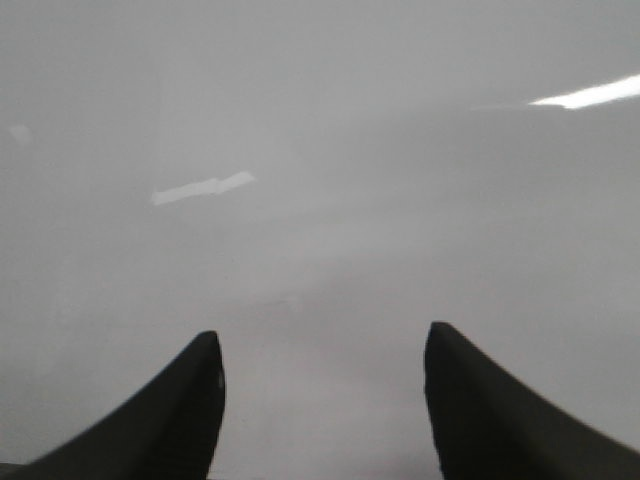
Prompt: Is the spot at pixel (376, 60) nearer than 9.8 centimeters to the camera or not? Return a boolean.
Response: false

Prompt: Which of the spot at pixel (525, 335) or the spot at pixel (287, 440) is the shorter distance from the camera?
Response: The spot at pixel (525, 335) is the nearer one.

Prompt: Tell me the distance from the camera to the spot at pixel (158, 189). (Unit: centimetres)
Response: Maybe 24.1 centimeters.

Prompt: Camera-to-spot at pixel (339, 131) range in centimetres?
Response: Close to 21.4 centimeters.

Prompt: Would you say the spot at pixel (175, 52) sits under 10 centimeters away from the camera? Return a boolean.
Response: false

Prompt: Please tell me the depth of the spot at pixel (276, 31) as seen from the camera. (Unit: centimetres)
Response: That's 21.1 centimeters.

